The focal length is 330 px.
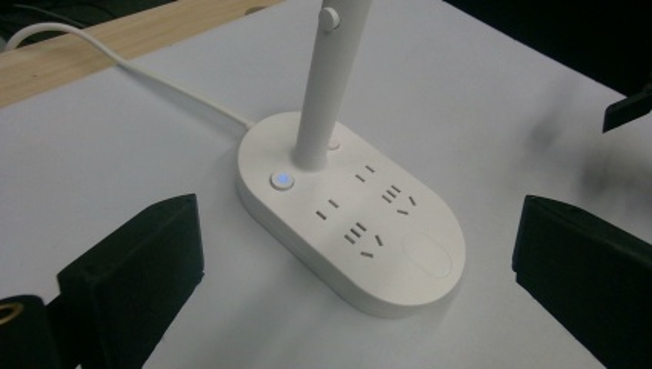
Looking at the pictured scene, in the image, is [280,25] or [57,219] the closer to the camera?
[57,219]

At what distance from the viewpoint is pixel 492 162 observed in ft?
1.071

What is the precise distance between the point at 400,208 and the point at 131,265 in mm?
192

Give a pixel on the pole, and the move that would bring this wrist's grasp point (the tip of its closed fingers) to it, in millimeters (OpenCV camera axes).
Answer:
(319, 93), offset (-13, -58, 70)

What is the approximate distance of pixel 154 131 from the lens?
10.49 inches

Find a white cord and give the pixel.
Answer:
(156, 79)

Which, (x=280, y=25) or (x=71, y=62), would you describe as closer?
(x=71, y=62)

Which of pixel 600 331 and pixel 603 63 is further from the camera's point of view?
pixel 603 63

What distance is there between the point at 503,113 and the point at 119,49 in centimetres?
41.5

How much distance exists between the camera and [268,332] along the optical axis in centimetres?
19.9

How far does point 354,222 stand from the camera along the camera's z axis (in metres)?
0.219

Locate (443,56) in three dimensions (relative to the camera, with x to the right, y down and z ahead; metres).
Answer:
(0.149, -0.163, 0.421)

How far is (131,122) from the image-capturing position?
26.7cm

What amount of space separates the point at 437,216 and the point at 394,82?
0.624ft

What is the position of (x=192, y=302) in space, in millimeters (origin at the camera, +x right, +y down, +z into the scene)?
(-80, 71, 200)

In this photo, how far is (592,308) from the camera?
0.227 ft

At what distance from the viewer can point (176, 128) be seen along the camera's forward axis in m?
0.273

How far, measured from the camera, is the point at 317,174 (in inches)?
9.27

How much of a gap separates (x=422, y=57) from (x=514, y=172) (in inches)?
7.12
